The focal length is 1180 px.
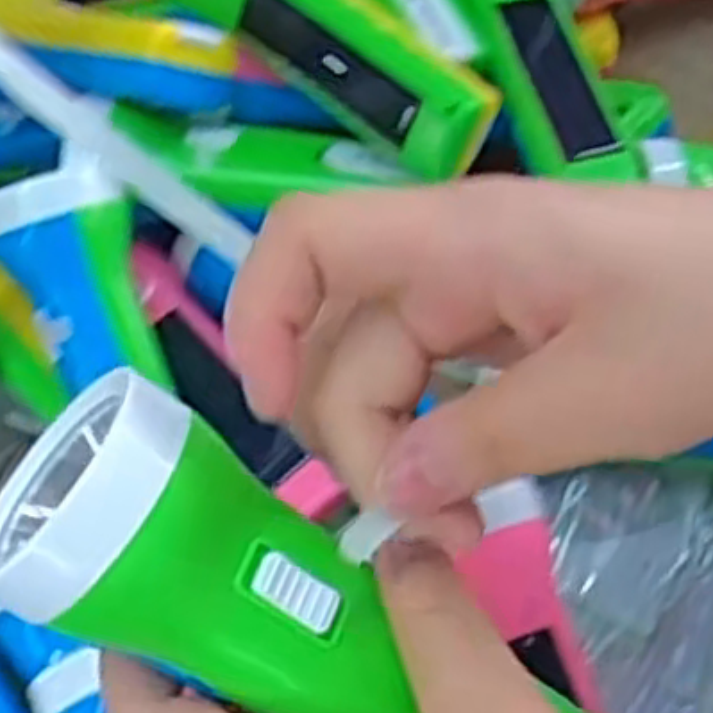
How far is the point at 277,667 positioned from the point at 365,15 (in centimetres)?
29.8

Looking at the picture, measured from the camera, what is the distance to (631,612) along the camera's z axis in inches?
17.23

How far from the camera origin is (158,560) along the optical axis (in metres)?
0.251

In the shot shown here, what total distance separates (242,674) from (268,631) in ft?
0.034

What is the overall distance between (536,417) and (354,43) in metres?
0.273

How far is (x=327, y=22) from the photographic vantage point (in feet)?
1.551

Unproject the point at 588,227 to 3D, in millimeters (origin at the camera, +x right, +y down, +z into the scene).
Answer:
(48, -26, 237)

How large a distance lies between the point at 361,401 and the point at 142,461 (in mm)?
46

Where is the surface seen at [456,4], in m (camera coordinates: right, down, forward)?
(0.044, -0.152, 0.503)

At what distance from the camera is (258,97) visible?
501 mm

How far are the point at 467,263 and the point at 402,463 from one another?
0.143 feet

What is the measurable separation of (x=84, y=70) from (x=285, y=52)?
81 mm

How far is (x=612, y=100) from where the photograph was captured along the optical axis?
1.703 ft

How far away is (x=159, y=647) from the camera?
25.1 cm

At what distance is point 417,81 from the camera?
45.7 cm

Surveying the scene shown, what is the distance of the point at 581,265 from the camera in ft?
0.759

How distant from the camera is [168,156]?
0.482 metres

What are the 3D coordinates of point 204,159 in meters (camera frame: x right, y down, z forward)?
(-0.060, -0.080, 0.483)
